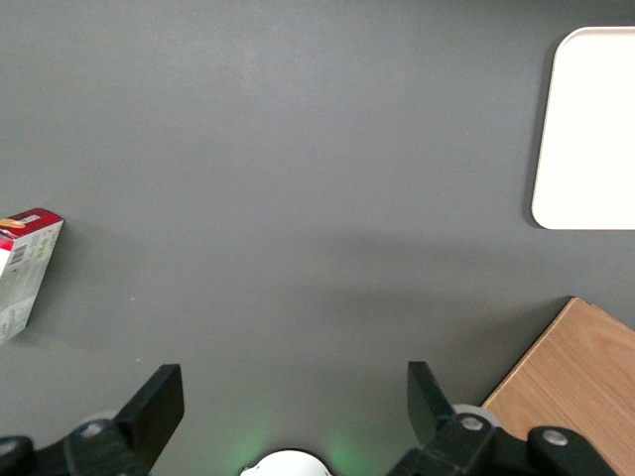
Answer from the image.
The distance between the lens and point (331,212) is 0.57 meters.
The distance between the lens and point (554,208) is 0.56 meters.
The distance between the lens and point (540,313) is 0.61 meters.
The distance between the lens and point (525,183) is 0.55 meters.
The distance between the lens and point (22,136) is 0.55 meters.
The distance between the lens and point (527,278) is 0.59 meters.
